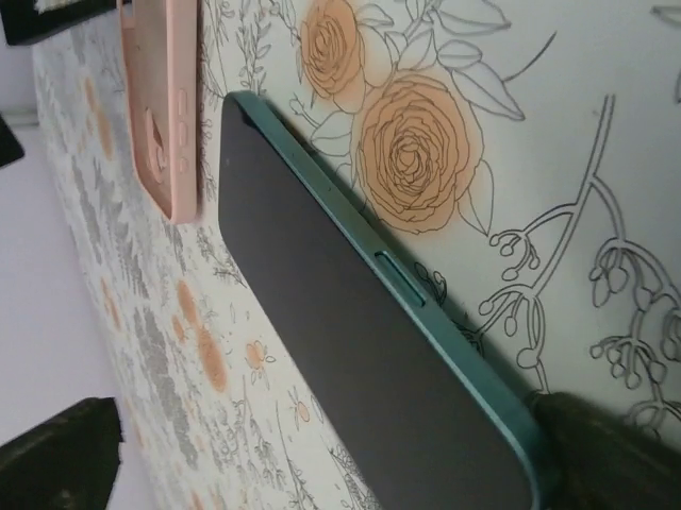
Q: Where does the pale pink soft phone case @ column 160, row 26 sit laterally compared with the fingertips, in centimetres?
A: Left 7.1 cm.
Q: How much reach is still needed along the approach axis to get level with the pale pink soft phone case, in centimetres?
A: ~14.6 cm.
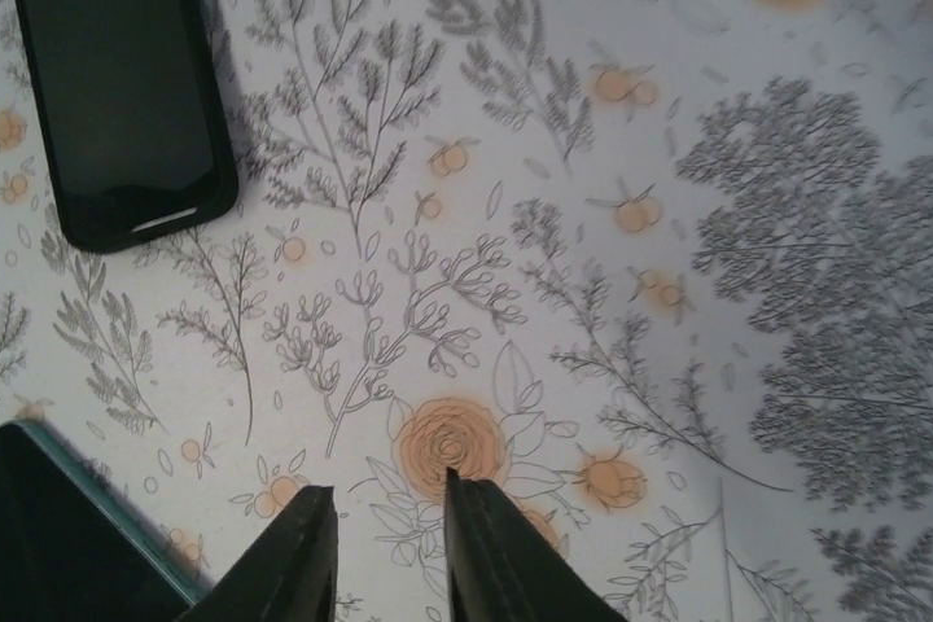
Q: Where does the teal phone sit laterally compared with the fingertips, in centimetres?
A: Left 14.2 cm.
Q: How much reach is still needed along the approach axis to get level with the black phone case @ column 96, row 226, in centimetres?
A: ~13.8 cm.
